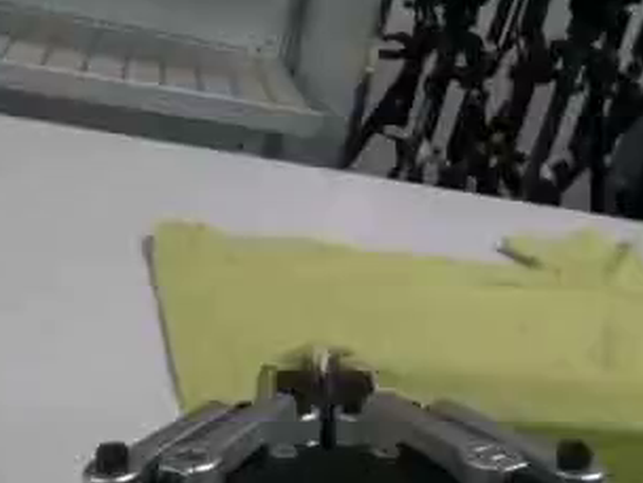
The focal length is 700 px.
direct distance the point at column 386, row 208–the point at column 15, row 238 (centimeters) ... 30.4
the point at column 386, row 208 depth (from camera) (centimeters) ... 59.7
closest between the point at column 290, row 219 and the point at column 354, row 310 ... point at column 354, row 310
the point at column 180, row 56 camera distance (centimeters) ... 120.8
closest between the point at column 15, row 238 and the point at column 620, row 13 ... point at column 15, row 238
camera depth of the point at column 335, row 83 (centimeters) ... 104.6
